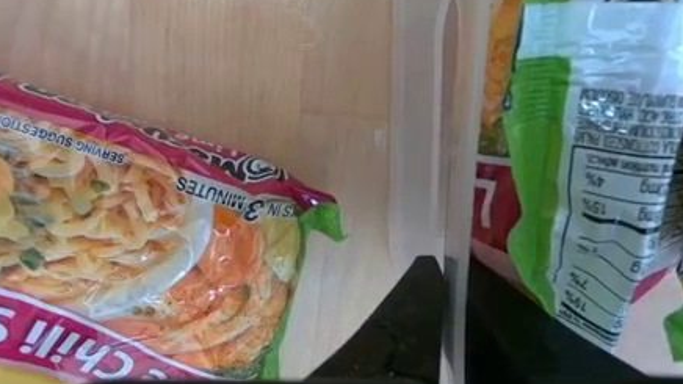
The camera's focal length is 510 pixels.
**Could you estimate how far the green-edged packet at x=41, y=264 is from the camera?**
The green-edged packet at x=41, y=264 sits about 4.7 inches away.

**what is distance of the spot at pixel x=234, y=249 to the camera**
5.1 inches.

**Find the distance between the spot at pixel x=469, y=253 and the camera.**
Approximately 3.7 inches.

